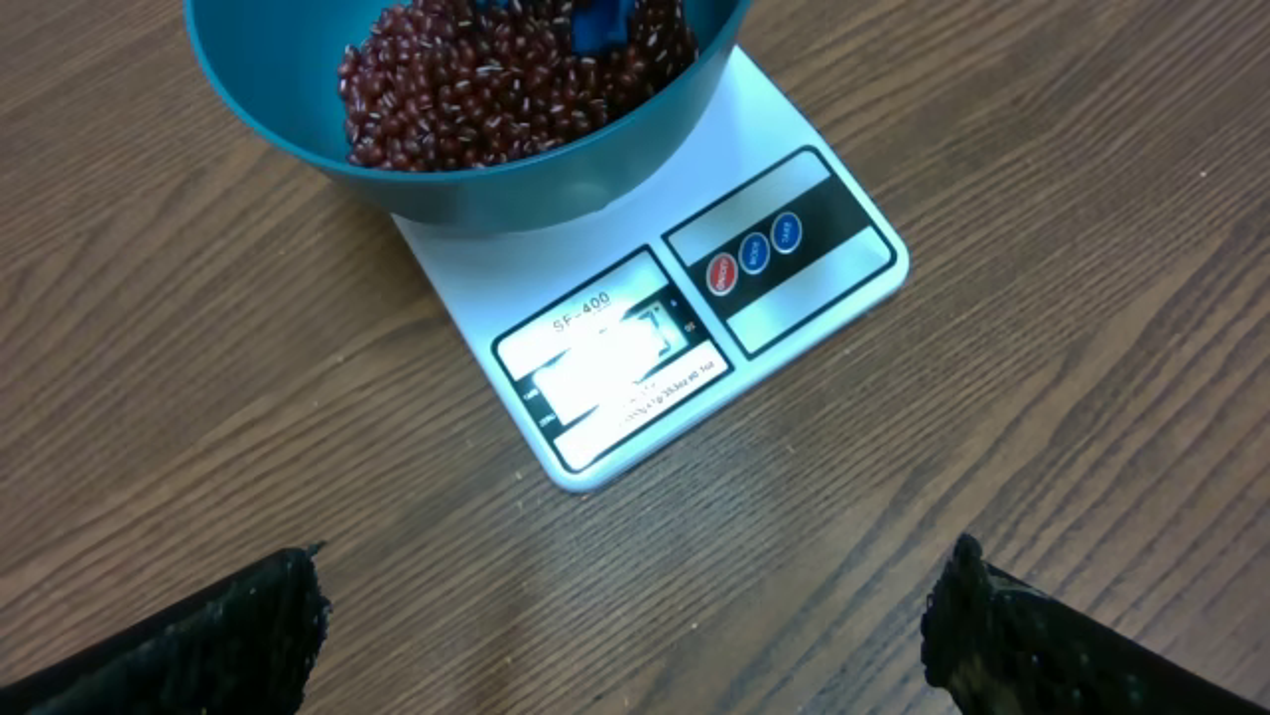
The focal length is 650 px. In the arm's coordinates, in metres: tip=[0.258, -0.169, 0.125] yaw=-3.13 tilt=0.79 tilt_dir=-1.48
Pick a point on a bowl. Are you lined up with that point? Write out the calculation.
Bowl: at (270, 42)
Where the gripper would land, going straight down: (666, 585)
Offset right in the image ≈ -0.121 m
Offset up in the image ≈ 0.162 m
Image right, in the arm's axes = (cos(yaw), sin(yaw)) = (cos(-3.13), sin(-3.13)) = (-1.000, -0.012)
Image up, in the arm's axes = (-sin(yaw), cos(yaw)) = (0.012, -1.000)
Move = offset right * image right + offset up * image up = -0.121 * (-1.000, -0.012) + 0.162 * (0.012, -1.000) = (0.123, -0.161) m
Goal = tip + move = (0.258, -0.169) + (0.123, -0.161) = (0.381, -0.330) m
Length of the move = sqrt(0.123^2 + (-0.161)^2) = 0.203 m
Lined up (within 0.02 m)? 0.203 >= 0.02, so no
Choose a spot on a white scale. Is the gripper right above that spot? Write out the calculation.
White scale: at (637, 308)
Where the gripper would land, going straight down: (666, 585)
Offset right in the image ≈ -0.009 m
Offset up in the image ≈ 0.094 m
Image right, in the arm's axes = (cos(yaw), sin(yaw)) = (cos(-3.13), sin(-3.13)) = (-1.000, -0.012)
Image up, in the arm's axes = (-sin(yaw), cos(yaw)) = (0.012, -1.000)
Move = offset right * image right + offset up * image up = -0.009 * (-1.000, -0.012) + 0.094 * (0.012, -1.000) = (0.010, -0.094) m
Goal = tip + move = (0.258, -0.169) + (0.010, -0.094) = (0.268, -0.263) m
Length of the move = sqrt(0.010^2 + (-0.094)^2) = 0.095 m
Lined up (within 0.02 m)? 0.095 >= 0.02, so no
